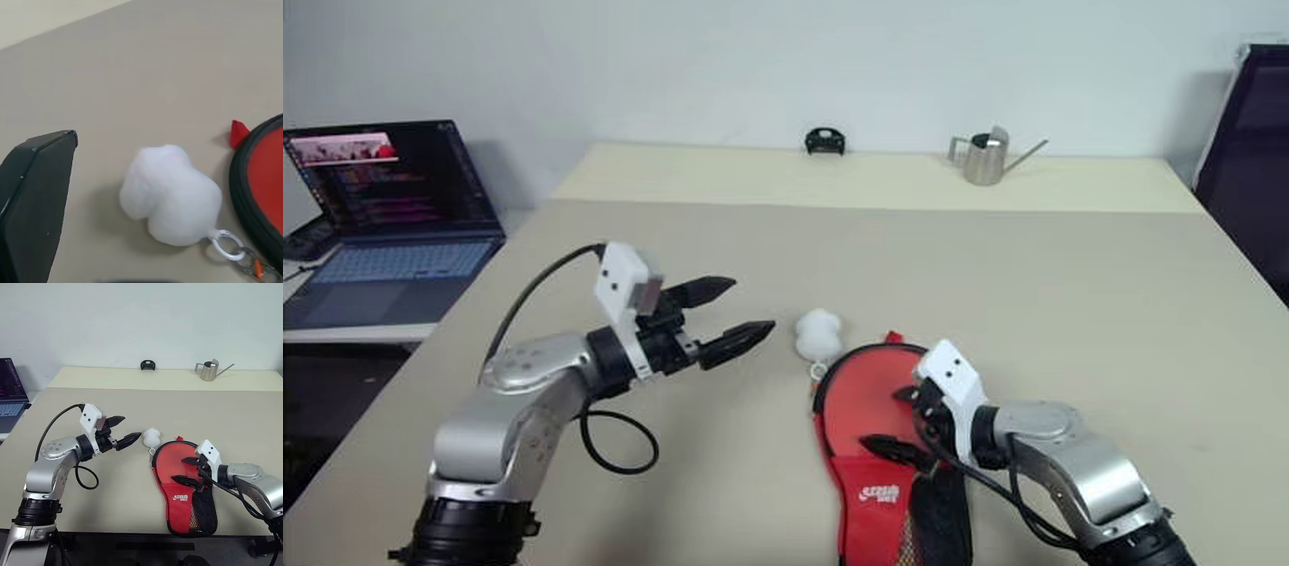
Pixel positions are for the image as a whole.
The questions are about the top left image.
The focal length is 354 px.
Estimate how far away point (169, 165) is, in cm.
21.9
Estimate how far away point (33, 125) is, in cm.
31.2
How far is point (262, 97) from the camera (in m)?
0.339
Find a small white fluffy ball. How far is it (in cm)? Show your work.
Location: (169, 195)
Opposite edges: (133, 160), (207, 234)
Apparent size = sqrt((207 - 133)^2 + (234 - 160)^2) = 105 px
True size ≈ 6.4 cm
Depth = focal length * true size / apparent size = 354 * 6.4 / 105 = 21.6 cm
